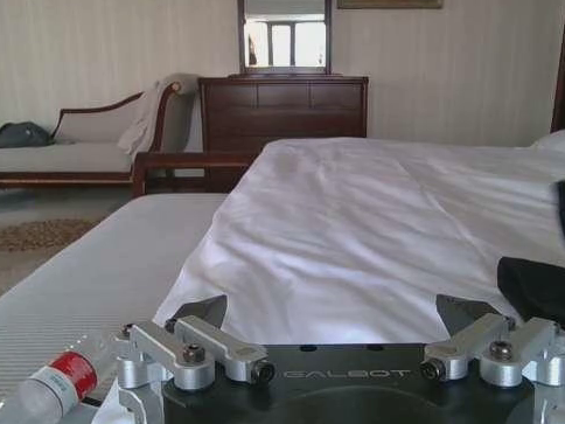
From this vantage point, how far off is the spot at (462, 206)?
Approximately 85.5 centimeters
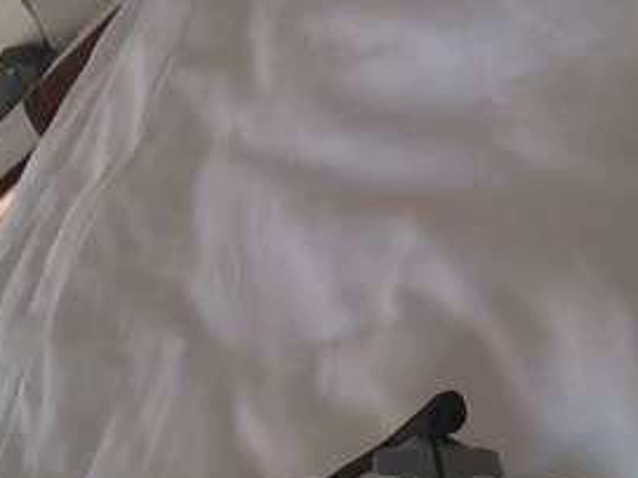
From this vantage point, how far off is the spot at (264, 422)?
Approximately 33.9 centimeters
